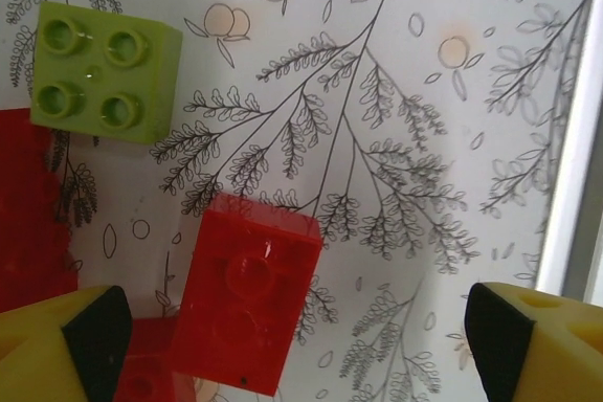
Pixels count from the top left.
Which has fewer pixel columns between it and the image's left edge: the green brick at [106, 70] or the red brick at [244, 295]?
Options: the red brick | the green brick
the green brick

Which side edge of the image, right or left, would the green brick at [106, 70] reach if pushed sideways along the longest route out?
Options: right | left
right

